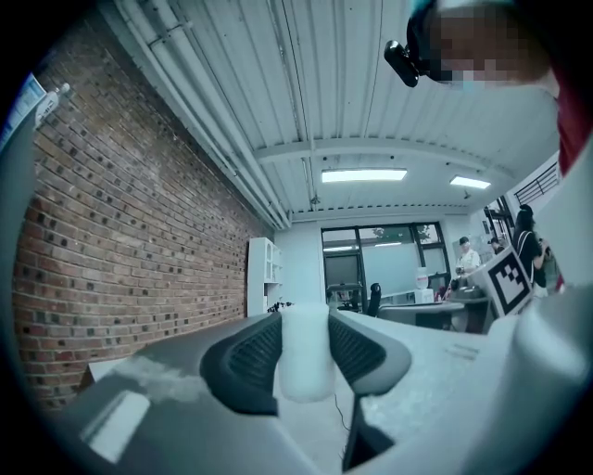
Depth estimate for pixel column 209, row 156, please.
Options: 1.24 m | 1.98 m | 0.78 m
1.24 m

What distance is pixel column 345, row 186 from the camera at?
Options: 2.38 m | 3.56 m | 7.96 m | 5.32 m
2.38 m

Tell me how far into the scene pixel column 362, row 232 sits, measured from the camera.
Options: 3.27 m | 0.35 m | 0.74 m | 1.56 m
3.27 m

